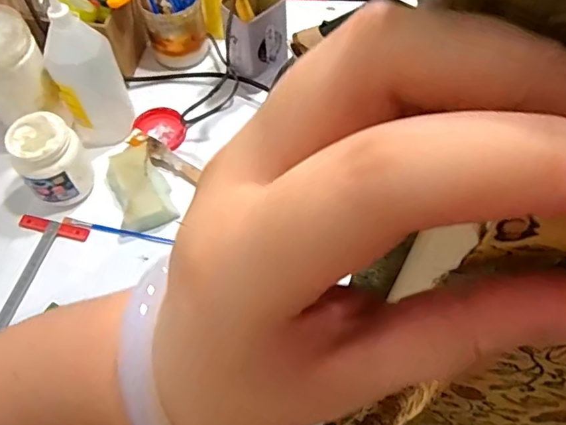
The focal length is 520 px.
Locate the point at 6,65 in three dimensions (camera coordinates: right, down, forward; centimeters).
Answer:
(-31.3, -16.4, 60.1)

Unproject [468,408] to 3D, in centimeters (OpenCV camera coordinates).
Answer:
(8.0, 8.4, 21.9)

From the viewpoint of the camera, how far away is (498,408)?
0.21 meters

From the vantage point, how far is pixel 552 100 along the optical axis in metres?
0.10

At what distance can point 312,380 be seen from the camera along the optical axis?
12.5 centimetres

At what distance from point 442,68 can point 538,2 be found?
0.068ft

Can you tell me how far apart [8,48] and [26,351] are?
429 mm

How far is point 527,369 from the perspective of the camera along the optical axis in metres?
0.17

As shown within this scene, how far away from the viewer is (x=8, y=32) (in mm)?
592

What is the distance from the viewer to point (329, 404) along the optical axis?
13.6cm

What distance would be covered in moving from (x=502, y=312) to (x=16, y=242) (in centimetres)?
63.7

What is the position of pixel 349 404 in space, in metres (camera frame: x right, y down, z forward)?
(0.018, 0.052, 0.137)

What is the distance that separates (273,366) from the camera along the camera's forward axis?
11.7 centimetres

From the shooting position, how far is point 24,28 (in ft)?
1.98

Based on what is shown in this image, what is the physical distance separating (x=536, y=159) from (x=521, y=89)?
2.4cm

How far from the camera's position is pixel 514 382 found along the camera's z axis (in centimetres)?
18.1

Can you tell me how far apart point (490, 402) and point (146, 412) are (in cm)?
13.5
